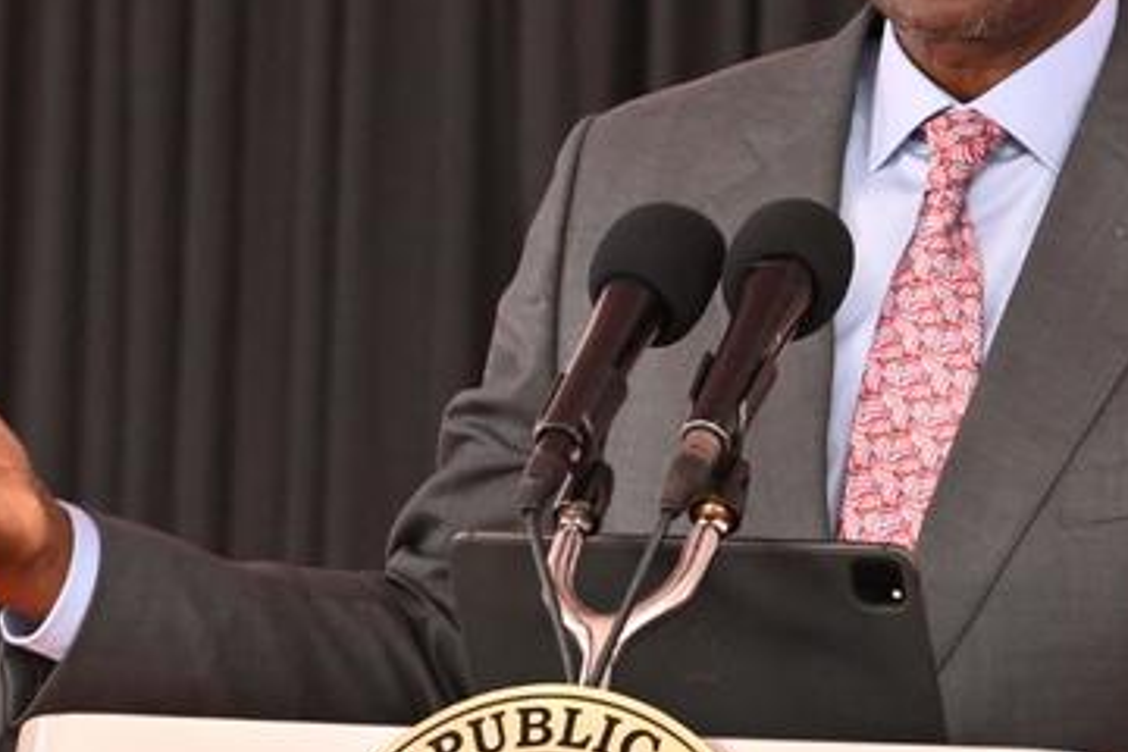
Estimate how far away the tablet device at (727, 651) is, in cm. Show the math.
Opposite edges: (456, 629), (933, 645)
True span across the view ≈ 20.3 cm
Span in pixels = √((933 - 456)² + (645 - 629)²) = 477 px
Focal length ≈ 15910 px
Depth = focal length · true span / span in pixels = 15910 · 20.3 / 477 = 677.1 cm
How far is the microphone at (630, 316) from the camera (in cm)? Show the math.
Opposite edges: (686, 207), (532, 517)
True span across the view ≈ 14.9 cm
Span in pixels = √((686 - 532)² + (517 - 207)²) = 346 px
Depth = focal length · true span / span in pixels = 15910 · 14.9 / 346 = 685.1 cm
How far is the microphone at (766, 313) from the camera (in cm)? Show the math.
Opposite edges: (795, 198), (690, 516)
True span across the view ≈ 14.4 cm
Span in pixels = √((795 - 690)² + (516 - 198)²) = 335 px
Depth = focal length · true span / span in pixels = 15910 · 14.4 / 335 = 683.9 cm
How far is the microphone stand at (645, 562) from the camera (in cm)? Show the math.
Opposite edges: (739, 444), (555, 636)
True span across the view ≈ 11.2 cm
Span in pixels = √((739 - 555)² + (636 - 444)²) = 266 px
Depth = focal length · true span / span in pixels = 15910 · 11.2 / 266 = 669.9 cm
